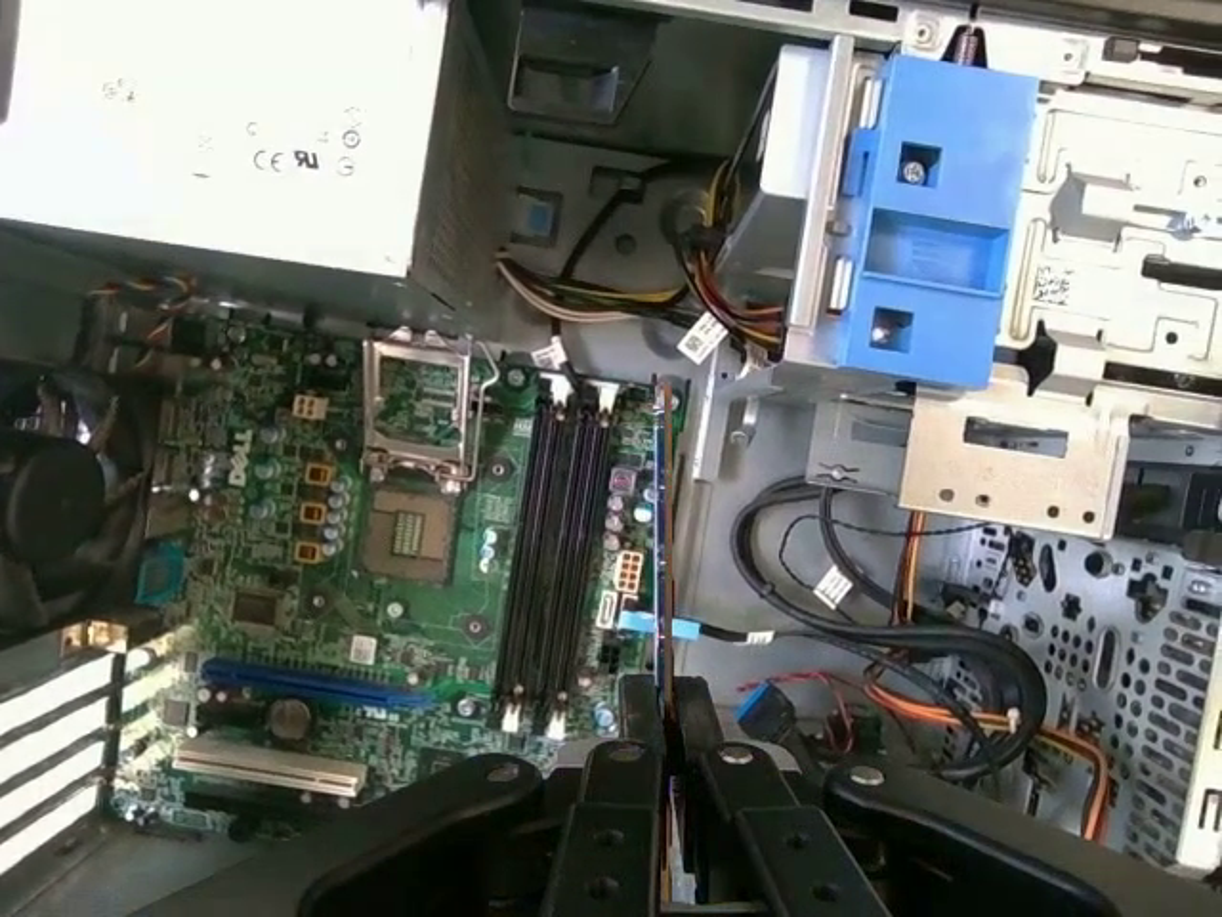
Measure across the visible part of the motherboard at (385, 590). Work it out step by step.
Actual size ≈ 21.8 cm
Endpoints: (182, 569), (639, 618)
Size in pixels = √((639 − 182)² + (618 − 569)²) = 460 px
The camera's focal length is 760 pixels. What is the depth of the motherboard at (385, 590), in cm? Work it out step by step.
Distance = focal length × actual size / size in pixels = 760 × 21.8 / 460 = 36.0 cm
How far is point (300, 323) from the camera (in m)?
0.357
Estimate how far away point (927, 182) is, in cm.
20.0
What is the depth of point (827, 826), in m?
0.089
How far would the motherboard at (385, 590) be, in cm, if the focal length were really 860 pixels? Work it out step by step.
Distance = focal length × actual size / size in pixels = 860 × 21.8 / 460 = 40.8 cm
